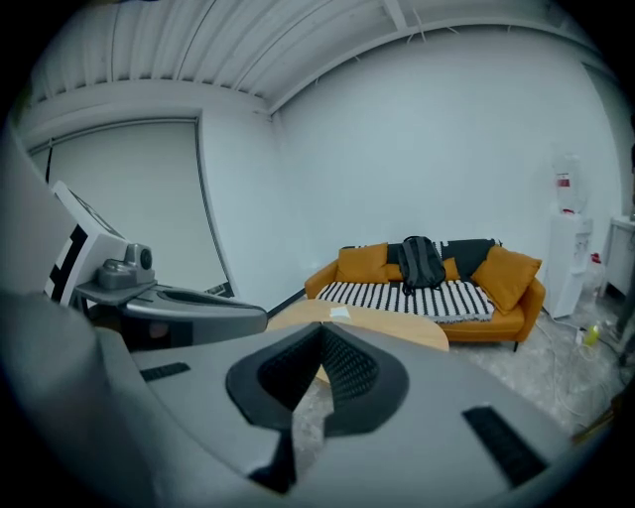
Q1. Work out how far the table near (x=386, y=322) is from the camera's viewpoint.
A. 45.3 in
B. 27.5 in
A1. B

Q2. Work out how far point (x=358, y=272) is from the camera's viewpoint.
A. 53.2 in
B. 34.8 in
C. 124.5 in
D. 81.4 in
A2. A

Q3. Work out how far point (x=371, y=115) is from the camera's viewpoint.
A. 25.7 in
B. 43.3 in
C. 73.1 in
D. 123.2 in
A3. B

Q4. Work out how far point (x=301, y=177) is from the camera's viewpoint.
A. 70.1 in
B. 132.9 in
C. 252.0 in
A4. A

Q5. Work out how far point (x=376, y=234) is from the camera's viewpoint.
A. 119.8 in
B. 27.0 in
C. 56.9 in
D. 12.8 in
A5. C

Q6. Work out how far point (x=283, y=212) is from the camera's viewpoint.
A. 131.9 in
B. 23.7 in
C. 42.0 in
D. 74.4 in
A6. D

